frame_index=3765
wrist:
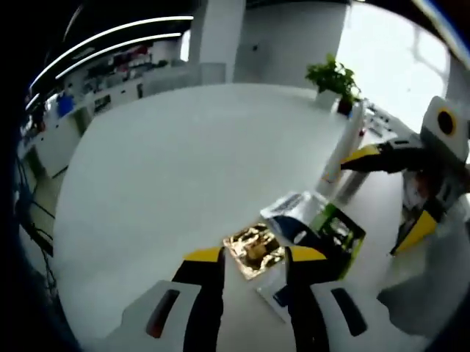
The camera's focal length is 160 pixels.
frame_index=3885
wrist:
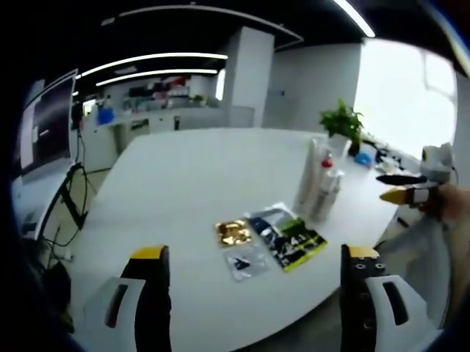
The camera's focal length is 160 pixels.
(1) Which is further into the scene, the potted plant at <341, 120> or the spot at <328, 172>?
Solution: Out of the potted plant at <341, 120> and the spot at <328, 172>, the one further from the camera is the potted plant at <341, 120>.
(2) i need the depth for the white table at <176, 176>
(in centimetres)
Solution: The z-distance from the camera to the white table at <176, 176> is 45.4 centimetres.
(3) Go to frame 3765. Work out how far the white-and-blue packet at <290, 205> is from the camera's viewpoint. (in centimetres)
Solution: The distance from the camera to the white-and-blue packet at <290, 205> is 24.1 centimetres.
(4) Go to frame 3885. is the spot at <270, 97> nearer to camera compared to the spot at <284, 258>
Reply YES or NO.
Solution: NO
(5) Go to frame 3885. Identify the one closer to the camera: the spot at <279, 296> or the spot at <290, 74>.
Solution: Of the spot at <279, 296> and the spot at <290, 74>, the shallower in depth is the spot at <279, 296>.
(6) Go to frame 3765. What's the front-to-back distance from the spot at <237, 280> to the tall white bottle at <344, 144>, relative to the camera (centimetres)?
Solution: Subtracting the depth of the spot at <237, 280> from that of the tall white bottle at <344, 144> gives 4.6 centimetres.
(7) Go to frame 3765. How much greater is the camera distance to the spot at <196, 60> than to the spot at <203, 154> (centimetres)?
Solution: The distance from the camera to the spot at <196, 60> exceeds that to the spot at <203, 154> by 153.4 centimetres.
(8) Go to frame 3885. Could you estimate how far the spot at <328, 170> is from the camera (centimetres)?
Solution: The distance between the lens and the spot at <328, 170> is 33.3 centimetres.
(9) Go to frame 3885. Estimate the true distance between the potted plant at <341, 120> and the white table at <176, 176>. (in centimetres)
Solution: Measured in 3D, the distance from the potted plant at <341, 120> to the white table at <176, 176> is 103.9 centimetres.
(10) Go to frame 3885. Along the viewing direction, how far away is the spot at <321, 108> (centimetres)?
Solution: Along the camera's viewing axis, the spot at <321, 108> is 233.9 centimetres out.
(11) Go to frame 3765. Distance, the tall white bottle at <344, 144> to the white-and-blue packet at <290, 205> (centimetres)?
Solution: Taking depth into account, the tall white bottle at <344, 144> and the white-and-blue packet at <290, 205> are 12.9 centimetres apart.
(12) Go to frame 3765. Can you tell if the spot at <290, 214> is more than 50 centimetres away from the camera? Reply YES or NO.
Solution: NO
